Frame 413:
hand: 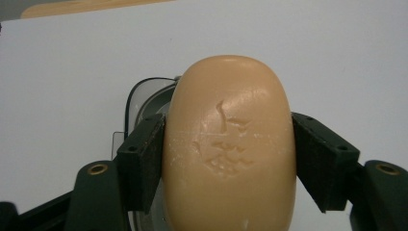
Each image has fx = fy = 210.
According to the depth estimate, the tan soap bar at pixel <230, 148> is 3 inches from the camera.
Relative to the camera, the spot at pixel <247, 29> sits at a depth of 11 inches.
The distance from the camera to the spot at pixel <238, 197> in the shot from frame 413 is 3 inches.
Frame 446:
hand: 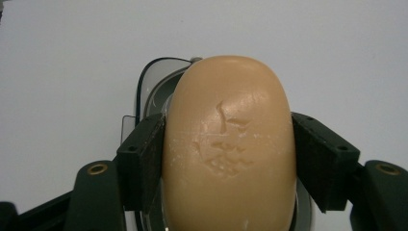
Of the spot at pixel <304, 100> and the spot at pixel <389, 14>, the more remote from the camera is the spot at pixel <389, 14>.
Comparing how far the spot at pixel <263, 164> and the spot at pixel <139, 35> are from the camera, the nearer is the spot at pixel <263, 164>.
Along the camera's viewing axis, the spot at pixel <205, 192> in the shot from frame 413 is 3 inches out.
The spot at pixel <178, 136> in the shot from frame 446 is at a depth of 3 inches.
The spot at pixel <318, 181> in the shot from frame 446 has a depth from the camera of 3 inches.
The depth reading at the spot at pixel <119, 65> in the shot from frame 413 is 9 inches.
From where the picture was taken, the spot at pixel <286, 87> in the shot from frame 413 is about 9 inches away.
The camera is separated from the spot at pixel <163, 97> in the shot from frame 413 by 7 inches.
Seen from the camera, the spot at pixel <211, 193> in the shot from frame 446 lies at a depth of 3 inches.
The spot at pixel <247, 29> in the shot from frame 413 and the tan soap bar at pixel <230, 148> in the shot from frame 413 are 10 inches apart.
